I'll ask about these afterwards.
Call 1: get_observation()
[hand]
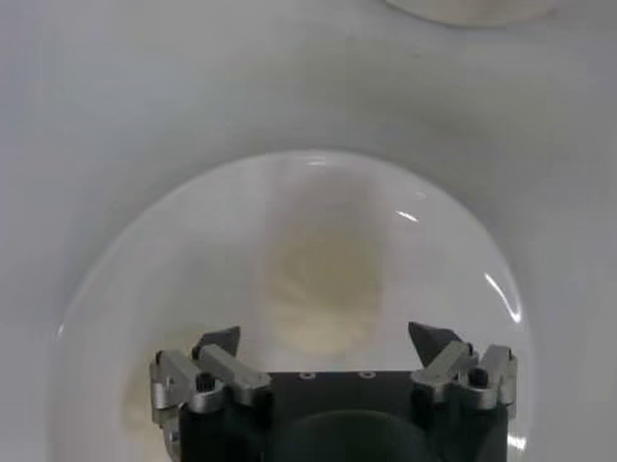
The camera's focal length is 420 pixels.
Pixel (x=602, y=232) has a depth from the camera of 317 mm.
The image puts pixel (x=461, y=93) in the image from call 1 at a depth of 294 mm.
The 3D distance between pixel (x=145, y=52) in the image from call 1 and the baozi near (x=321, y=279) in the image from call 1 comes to 180 mm.
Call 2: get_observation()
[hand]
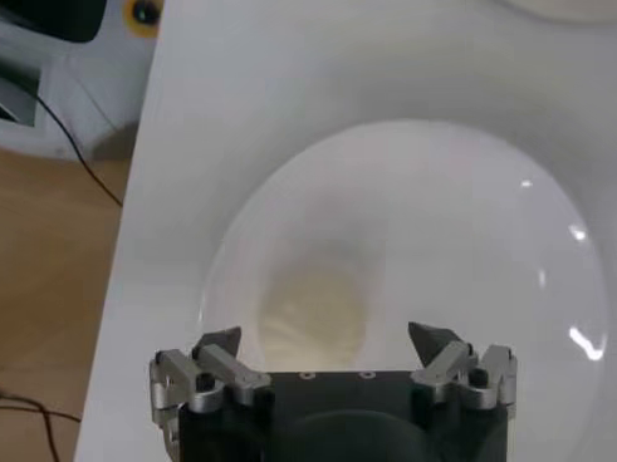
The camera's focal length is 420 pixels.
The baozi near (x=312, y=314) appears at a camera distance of 307 mm.
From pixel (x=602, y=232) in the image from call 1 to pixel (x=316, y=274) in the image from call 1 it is 229 mm.
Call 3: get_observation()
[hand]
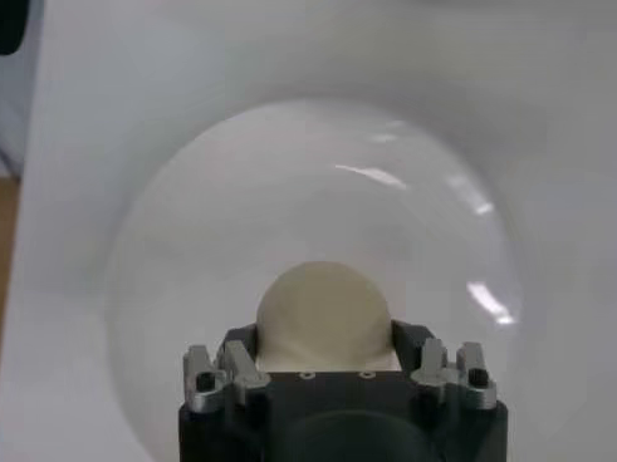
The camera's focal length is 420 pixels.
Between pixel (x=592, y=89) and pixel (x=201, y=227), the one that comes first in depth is pixel (x=201, y=227).
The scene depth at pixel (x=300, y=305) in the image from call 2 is 306 mm.
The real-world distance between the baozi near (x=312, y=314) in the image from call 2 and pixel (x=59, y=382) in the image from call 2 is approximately 975 mm.
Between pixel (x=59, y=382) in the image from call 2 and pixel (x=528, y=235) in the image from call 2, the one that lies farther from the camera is pixel (x=59, y=382) in the image from call 2.
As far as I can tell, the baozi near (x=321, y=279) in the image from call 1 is 271 mm from the camera.
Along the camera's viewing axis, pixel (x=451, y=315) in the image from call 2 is 323 mm out.
